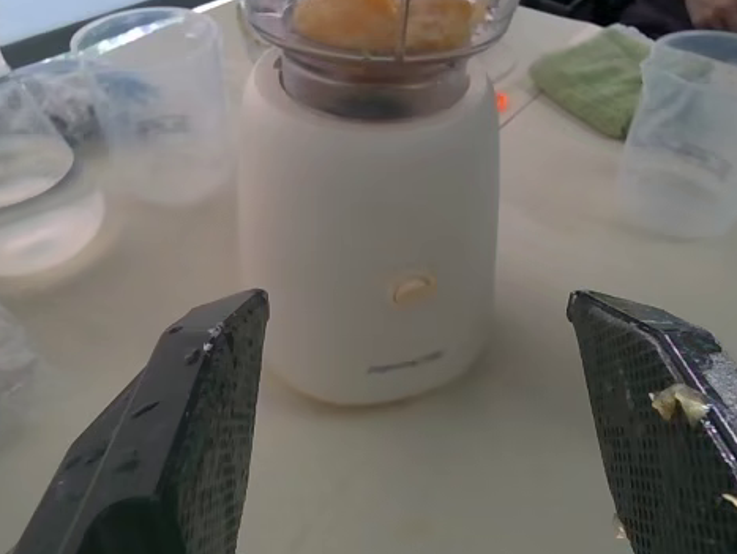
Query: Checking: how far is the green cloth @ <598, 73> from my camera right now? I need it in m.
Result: 0.549 m
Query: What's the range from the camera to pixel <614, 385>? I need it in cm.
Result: 8.7 cm
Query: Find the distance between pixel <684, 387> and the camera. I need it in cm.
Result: 6.9 cm
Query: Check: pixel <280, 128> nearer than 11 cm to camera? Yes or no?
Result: no
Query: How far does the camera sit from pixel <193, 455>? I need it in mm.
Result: 65 mm
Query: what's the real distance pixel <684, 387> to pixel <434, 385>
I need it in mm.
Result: 249 mm
